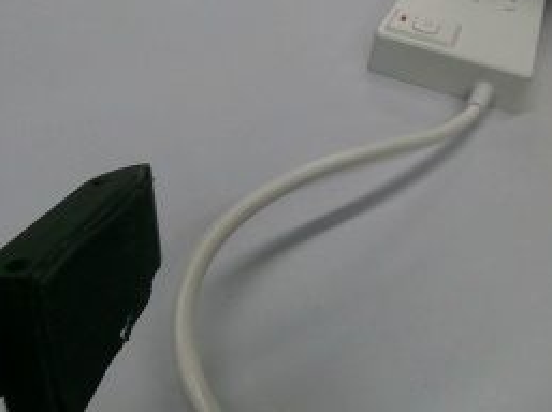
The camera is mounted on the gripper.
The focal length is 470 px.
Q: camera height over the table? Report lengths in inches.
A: 6.1
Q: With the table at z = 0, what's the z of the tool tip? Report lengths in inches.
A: 2.7
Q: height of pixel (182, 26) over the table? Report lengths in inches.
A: 0.0
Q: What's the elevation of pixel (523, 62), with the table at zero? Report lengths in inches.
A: 0.9
